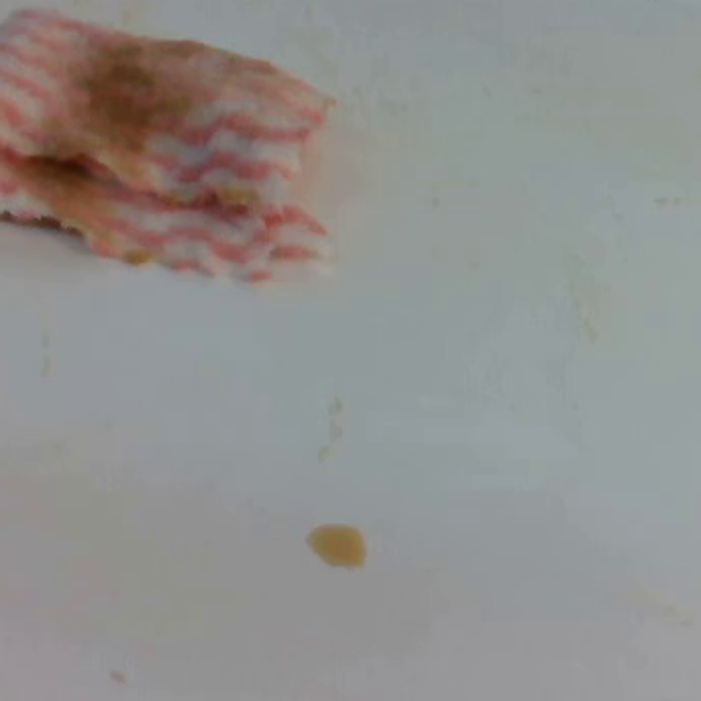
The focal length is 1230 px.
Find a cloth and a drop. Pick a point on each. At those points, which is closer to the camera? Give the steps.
Cloth: at (133, 141), depth ≈ 38.8 cm
Drop: at (335, 547), depth ≈ 30.5 cm
Compare the depths: 30.5 < 38.8
Closer: drop
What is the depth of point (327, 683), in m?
0.28
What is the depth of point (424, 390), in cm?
35.3
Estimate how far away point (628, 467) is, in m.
0.35
